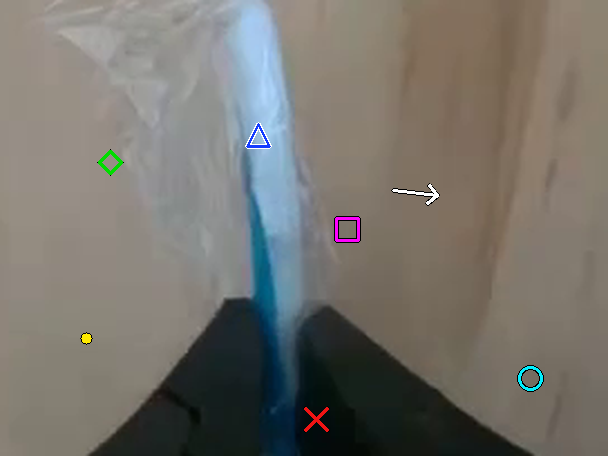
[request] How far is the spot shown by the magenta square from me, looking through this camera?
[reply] roughly 131 millimetres
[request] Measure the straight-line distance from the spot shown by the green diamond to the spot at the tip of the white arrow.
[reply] roughly 59 millimetres
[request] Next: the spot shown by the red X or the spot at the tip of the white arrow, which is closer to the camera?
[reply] the spot shown by the red X
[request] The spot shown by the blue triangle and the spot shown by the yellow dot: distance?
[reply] roughly 48 millimetres
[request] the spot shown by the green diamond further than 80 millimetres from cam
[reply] yes
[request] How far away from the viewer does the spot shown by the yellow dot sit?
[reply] roughly 127 millimetres
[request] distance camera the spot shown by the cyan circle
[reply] roughly 129 millimetres
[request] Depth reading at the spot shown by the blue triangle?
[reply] roughly 131 millimetres
